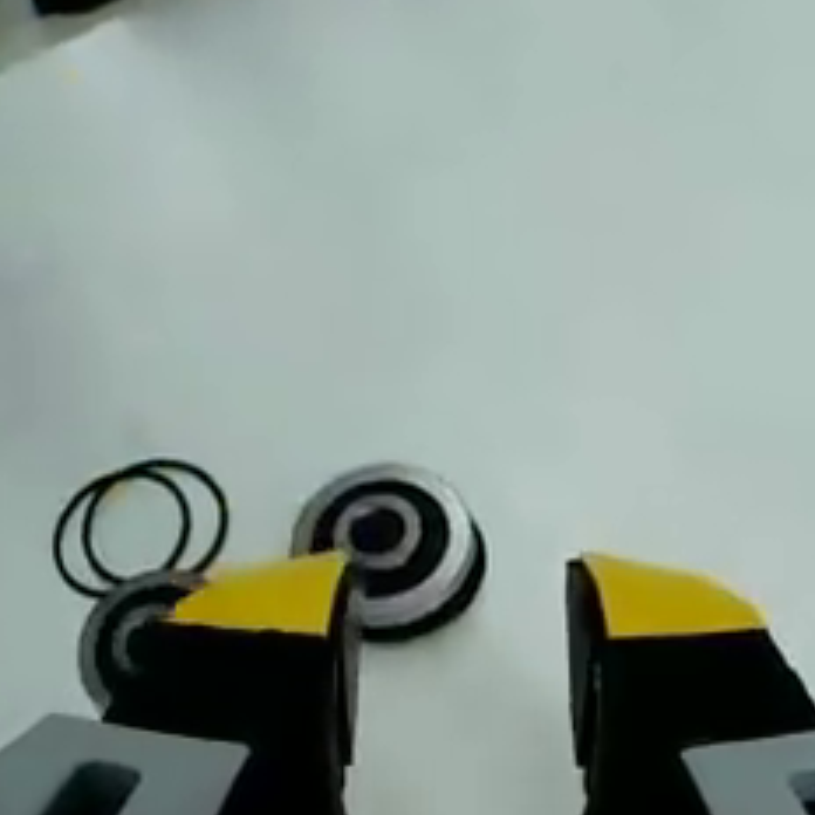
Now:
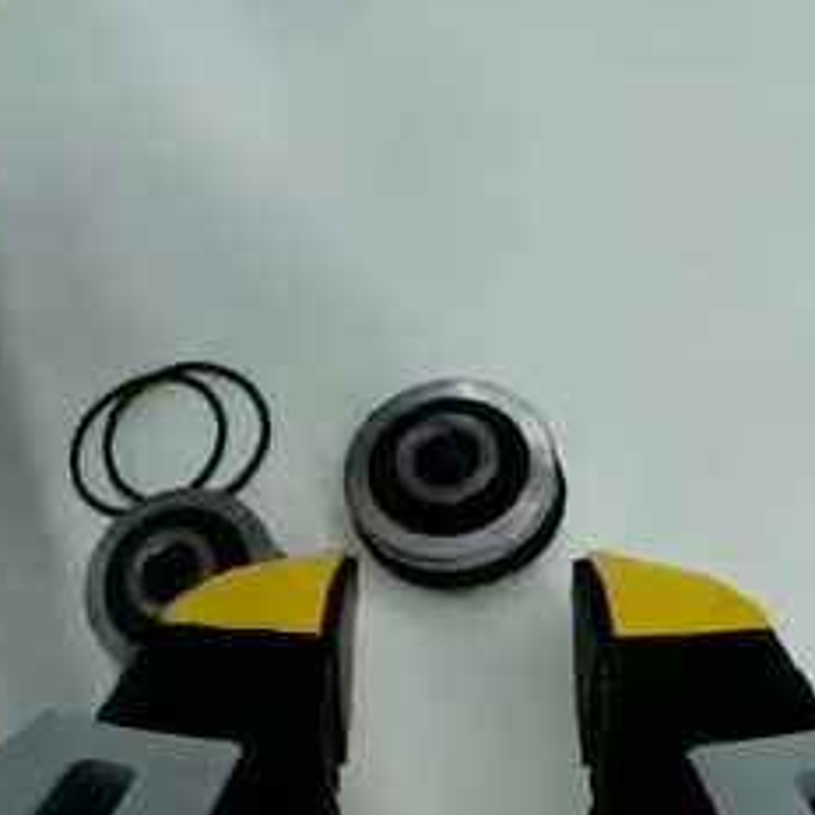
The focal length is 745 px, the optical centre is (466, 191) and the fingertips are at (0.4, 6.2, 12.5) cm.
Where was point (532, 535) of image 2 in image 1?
[454, 594]
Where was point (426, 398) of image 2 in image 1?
[360, 481]
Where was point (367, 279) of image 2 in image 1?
[306, 372]
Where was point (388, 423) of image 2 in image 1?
[328, 502]
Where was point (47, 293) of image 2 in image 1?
[19, 397]
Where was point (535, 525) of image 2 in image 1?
[456, 585]
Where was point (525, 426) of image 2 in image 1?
[445, 503]
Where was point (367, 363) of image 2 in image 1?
[310, 449]
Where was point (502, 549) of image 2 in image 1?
[428, 606]
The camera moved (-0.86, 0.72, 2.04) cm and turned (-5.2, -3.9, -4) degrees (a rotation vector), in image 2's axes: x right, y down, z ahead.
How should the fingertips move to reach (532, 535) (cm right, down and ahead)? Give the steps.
Same point in image 1: (454, 594)
Lens distortion: too large to triangulate
Depth by eye: about 13.2 cm
Right of the camera: about 1.3 cm
Down from the camera: about 6.6 cm
From the fingertips = (right, down, depth) - fingertips = (1.3, 6.6, 13.2) - (0.4, 6.2, 12.5) = (0.9, 0.4, 0.7) cm
Is that point where the fingertips would close? maybe
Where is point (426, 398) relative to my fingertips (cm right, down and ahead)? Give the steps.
Same point in image 1: (360, 481)
Lens distortion: too large to triangulate
Depth by eye: about 15.0 cm
Right of the camera = (x - centre x) * depth / focal length = (426 - 466) * 15.0 / 745 = -0.8 cm
Down from the camera = (y - centre y) * depth / focal length = (398 - 191) * 15.0 / 745 = 4.2 cm
From the fingertips = (right, down, depth) - fingertips = (-0.8, 4.2, 15.0) - (0.4, 6.2, 12.5) = (-1.2, -2.0, 2.5) cm
Is that point where the fingertips would close? no
